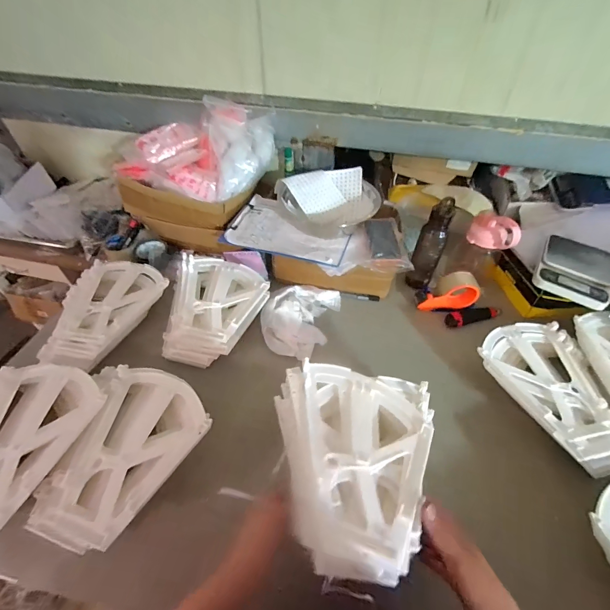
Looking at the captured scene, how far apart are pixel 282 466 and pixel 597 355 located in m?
0.67

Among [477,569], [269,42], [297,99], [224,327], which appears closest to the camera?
[477,569]

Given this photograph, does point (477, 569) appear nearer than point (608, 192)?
Yes

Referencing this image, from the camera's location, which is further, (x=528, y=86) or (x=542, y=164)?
(x=542, y=164)

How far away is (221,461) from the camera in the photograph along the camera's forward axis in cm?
61.9

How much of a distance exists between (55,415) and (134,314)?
23.0 centimetres

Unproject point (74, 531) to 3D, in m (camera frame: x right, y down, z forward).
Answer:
(-0.309, 0.304, 0.421)

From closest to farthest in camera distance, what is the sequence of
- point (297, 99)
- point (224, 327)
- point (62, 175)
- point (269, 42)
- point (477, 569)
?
point (477, 569) < point (224, 327) < point (269, 42) < point (297, 99) < point (62, 175)

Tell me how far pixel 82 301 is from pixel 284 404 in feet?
1.76

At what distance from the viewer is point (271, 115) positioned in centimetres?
84.0

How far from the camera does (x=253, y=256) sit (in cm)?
85.8

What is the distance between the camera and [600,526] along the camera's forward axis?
1.436 feet

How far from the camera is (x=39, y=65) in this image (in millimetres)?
1013

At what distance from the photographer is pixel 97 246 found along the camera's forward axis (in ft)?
3.16

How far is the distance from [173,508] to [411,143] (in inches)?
40.42

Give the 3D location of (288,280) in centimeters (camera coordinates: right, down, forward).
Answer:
(-4.5, -6.7, 85.2)

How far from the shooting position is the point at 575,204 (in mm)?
854

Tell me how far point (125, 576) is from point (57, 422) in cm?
26.7

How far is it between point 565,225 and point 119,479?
3.816ft

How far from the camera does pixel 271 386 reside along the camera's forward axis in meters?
0.69

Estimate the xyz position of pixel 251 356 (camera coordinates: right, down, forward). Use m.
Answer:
(-0.120, 0.116, 0.712)

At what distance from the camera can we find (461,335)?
29.05 inches

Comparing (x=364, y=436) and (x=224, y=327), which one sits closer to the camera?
(x=364, y=436)
